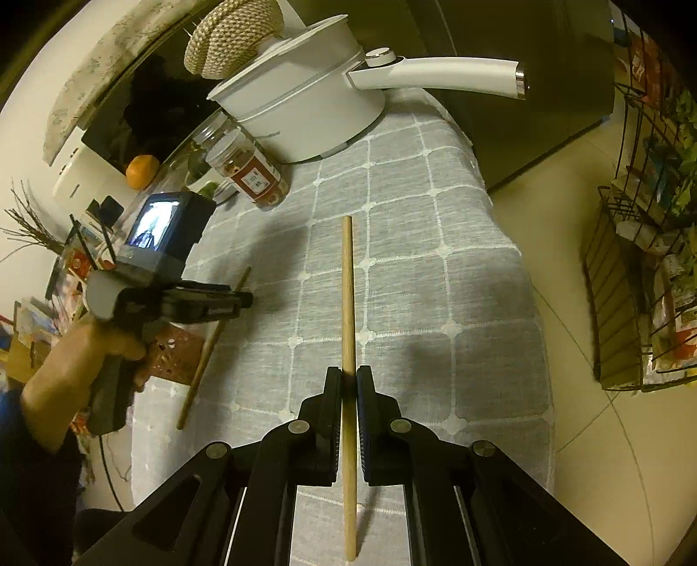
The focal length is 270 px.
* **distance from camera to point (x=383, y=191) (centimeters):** 27
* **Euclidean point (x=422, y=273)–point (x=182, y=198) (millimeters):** 210
